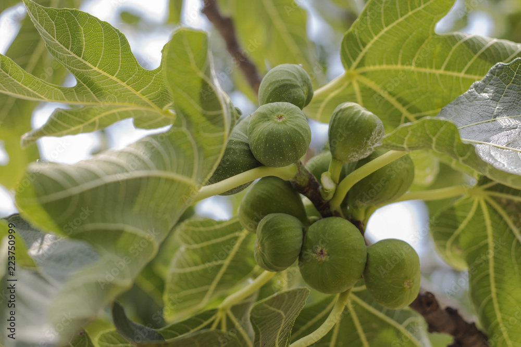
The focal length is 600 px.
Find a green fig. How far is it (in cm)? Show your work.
Location: (332, 255)
Endpoints: (326, 293), (338, 217)
Size in the image = sqrt((338 - 326)^2 + (293 - 217)^2) = 77 px
Actual size ≈ 4.1 cm
Depth = focal length * actual size / size in the image = 600 * 4.1 / 77 = 31.9 cm
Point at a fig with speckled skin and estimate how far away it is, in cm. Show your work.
Location: (236, 158)
Endpoints: (225, 194), (248, 116)
Size in the image = sqrt((248 - 225)^2 + (194 - 116)^2) = 81 px
Actual size ≈ 4.4 cm
Depth = focal length * actual size / size in the image = 600 * 4.4 / 81 = 32.6 cm
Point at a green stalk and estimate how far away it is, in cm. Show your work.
Location: (245, 179)
Endpoints: (197, 193), (295, 166)
Size in the image = sqrt((295 - 197)^2 + (193 - 166)^2) = 102 px
Actual size ≈ 5.4 cm
Depth = focal length * actual size / size in the image = 600 * 5.4 / 102 = 31.8 cm
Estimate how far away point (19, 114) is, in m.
0.519
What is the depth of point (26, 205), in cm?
24.8
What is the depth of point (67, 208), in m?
0.255
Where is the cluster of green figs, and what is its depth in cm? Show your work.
Location: (300, 220)
Endpoints: (260, 85), (387, 307)
Size in the image = sqrt((387 - 260)^2 + (307 - 85)^2) = 256 px
Actual size ≈ 14.1 cm
Depth = focal length * actual size / size in the image = 600 * 14.1 / 256 = 33.0 cm
